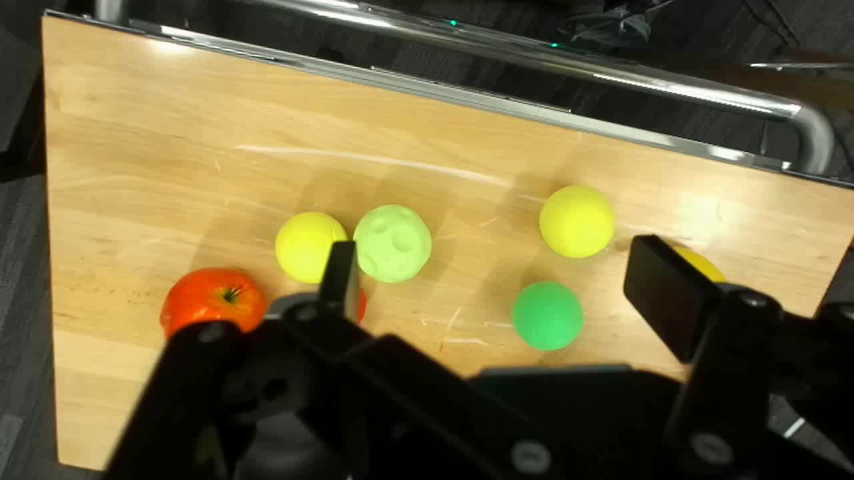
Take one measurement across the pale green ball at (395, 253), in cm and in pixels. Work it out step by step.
True size ≈ 6.5 cm
Opposite edges: (385, 204), (401, 282)
Size in pixels = sqrt((401 - 385)^2 + (282 - 204)^2) = 80 px
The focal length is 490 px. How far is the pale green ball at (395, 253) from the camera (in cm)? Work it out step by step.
Depth = focal length * true size / size in pixels = 490 * 6.5 / 80 = 39.8 cm
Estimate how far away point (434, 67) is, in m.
1.126
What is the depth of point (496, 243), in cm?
43.1
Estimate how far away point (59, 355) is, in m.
0.493
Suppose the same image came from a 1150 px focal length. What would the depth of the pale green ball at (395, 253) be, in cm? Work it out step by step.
Depth = focal length * true size / size in pixels = 1150 * 6.5 / 80 = 93.4 cm
